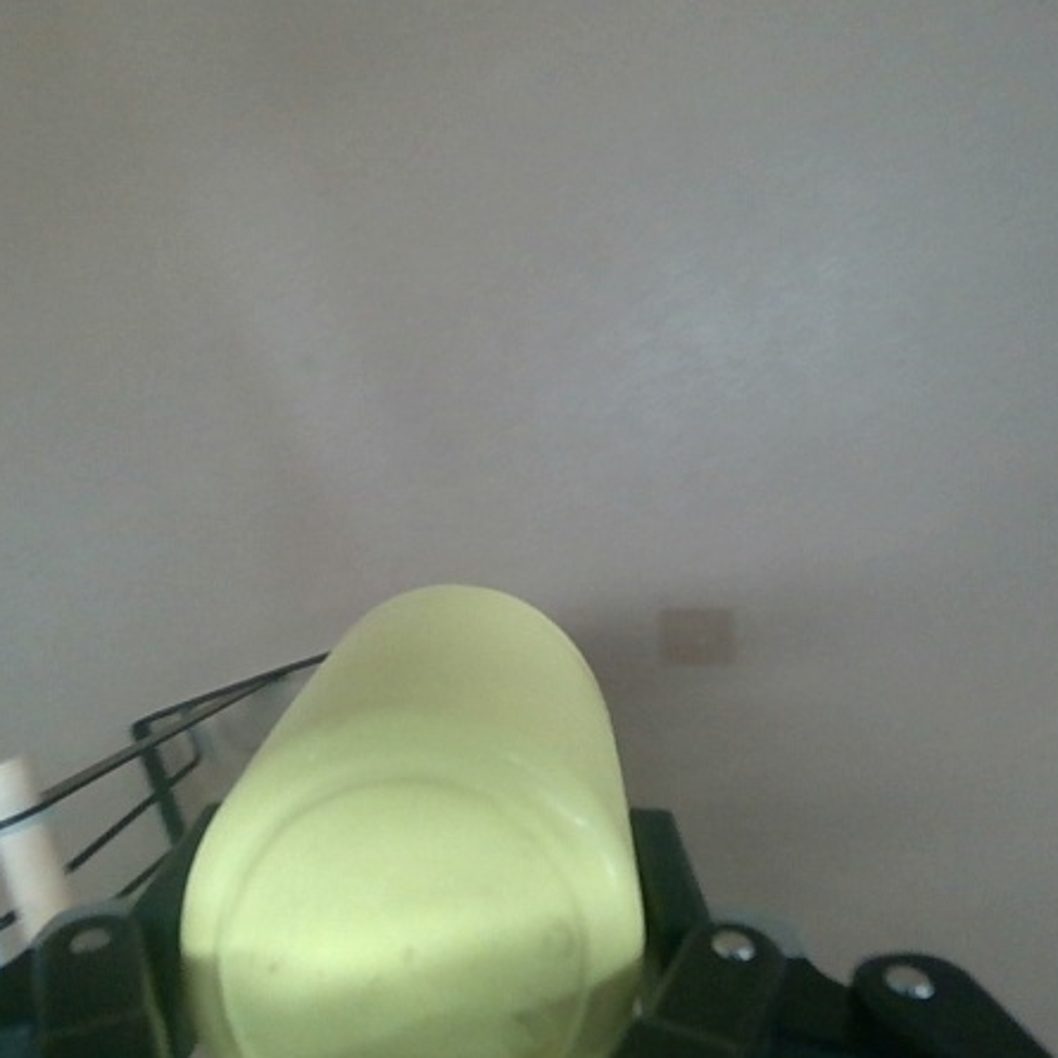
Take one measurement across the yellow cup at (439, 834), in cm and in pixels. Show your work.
Real size ≈ 5.3 cm
Opposite edges: (205, 834), (628, 834)
Size in the image = 628 − 205 = 423 px
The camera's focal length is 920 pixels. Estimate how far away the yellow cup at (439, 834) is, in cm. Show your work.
Depth = focal length × real size ÷ size in the image = 920 × 5.3 ÷ 423 = 11.5 cm
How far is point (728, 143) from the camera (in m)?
0.37
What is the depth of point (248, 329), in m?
0.40
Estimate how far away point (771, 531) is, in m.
0.37
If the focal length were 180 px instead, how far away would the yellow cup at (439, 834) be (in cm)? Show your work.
Depth = focal length × real size ÷ size in the image = 180 × 5.3 ÷ 423 = 2.3 cm
